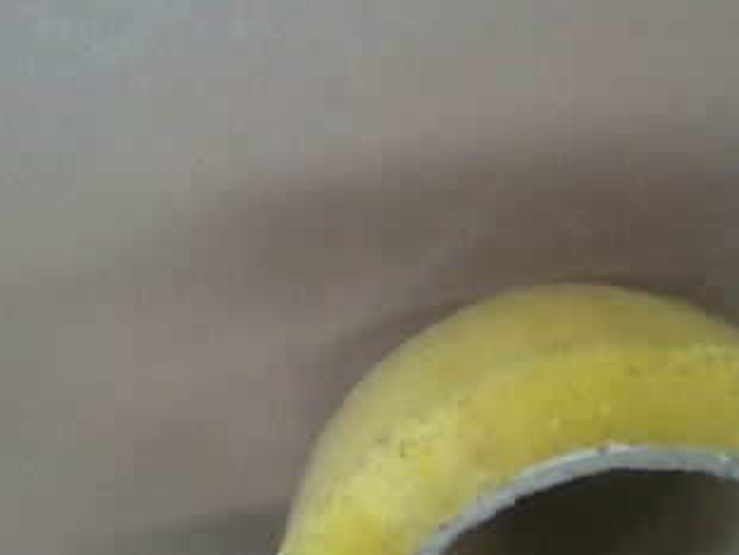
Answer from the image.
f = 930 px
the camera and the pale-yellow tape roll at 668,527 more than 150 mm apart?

yes

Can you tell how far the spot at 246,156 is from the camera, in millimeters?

183 mm

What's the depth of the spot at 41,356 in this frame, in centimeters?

19.4 cm

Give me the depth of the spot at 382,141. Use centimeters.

18.1 cm

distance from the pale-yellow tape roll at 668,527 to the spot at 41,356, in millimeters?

138 mm

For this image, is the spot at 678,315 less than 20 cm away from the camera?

yes

